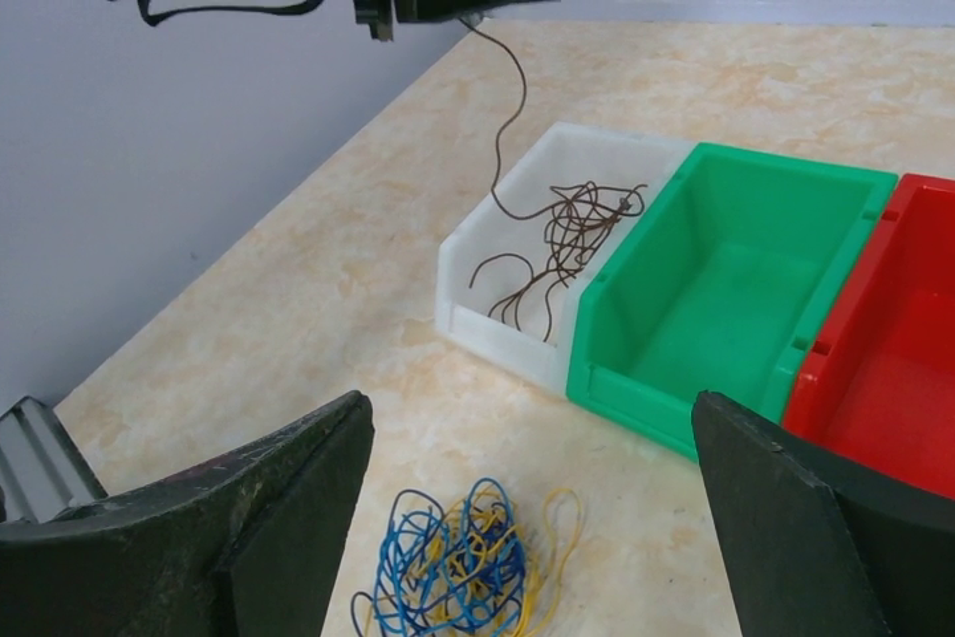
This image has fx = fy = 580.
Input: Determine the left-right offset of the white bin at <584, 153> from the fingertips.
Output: 30 mm to the right
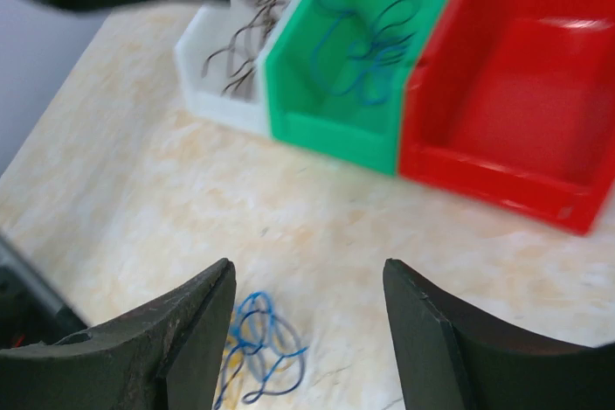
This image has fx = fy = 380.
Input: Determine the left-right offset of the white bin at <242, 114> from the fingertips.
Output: 67 mm to the left
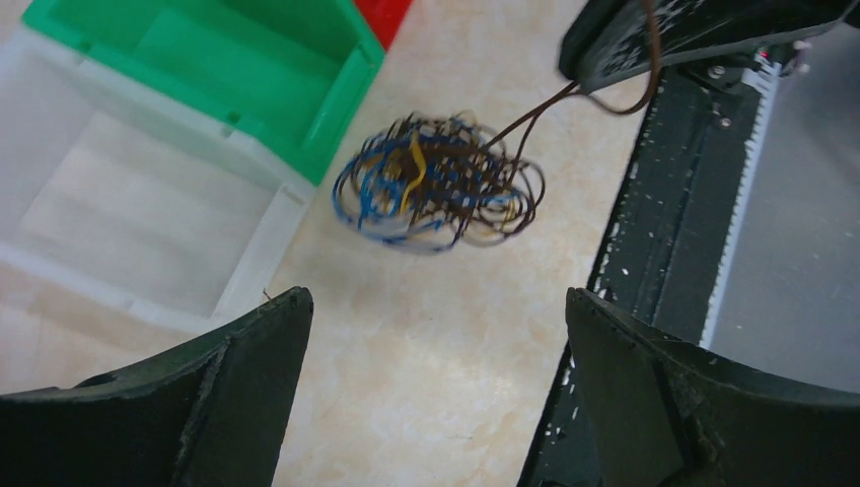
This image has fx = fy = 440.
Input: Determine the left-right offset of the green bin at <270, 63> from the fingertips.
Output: 135 mm to the left
